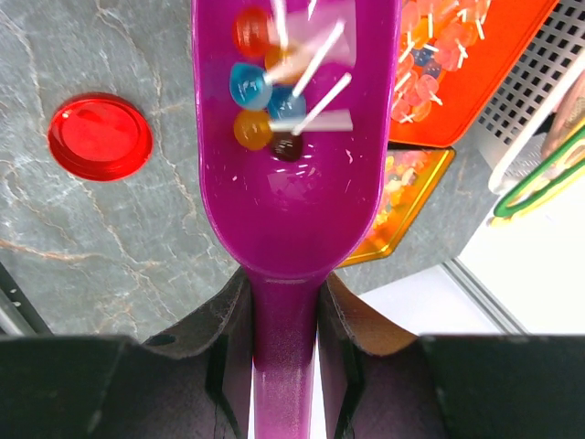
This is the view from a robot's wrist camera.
Operator: What's the camera's distance to pixel (461, 251)?
Robot: 746 mm
Operator: Is pixel (486, 185) farther from the camera than pixel (256, 96)? Reply YES or NO.
Robot: YES
Operator: Estimate the distance from the camera to pixel (264, 237).
Robot: 115 mm
Operator: Using depth, how far is pixel (284, 115) from pixel (264, 237)?
Robot: 38 mm
Operator: distance pixel (70, 319) and pixel (256, 96)
Robot: 368 mm
Operator: Need to know how much deeper pixel (70, 319) is than pixel (19, 93).
Robot: 152 mm
Operator: If I'm looking through this camera, how far away is pixel (284, 115)?
Robot: 108 mm
Operator: How far does pixel (486, 185) sit from pixel (461, 251)?
Robot: 207 mm
